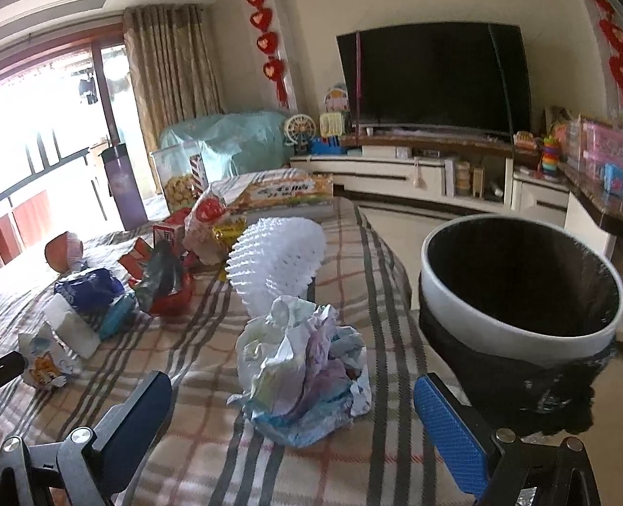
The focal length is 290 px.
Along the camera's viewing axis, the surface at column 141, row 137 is 2.1 m out.
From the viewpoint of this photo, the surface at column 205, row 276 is 0.3 m away.
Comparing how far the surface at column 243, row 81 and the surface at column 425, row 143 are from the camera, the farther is the surface at column 243, row 81.
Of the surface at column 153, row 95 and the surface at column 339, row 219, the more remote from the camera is the surface at column 153, row 95.
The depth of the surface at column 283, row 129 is 2.0 m.
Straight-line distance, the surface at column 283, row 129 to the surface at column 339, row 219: 1.9 m.
